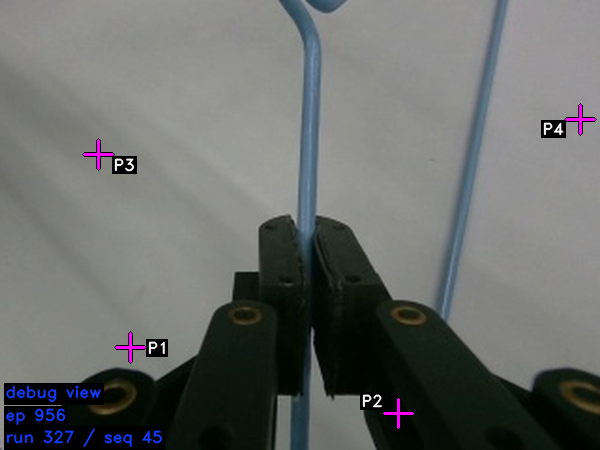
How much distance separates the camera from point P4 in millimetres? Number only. 182
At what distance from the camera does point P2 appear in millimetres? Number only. 65
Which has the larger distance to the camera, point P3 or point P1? point P3
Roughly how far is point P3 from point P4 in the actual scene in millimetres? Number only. 212
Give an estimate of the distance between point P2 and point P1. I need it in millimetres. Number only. 117
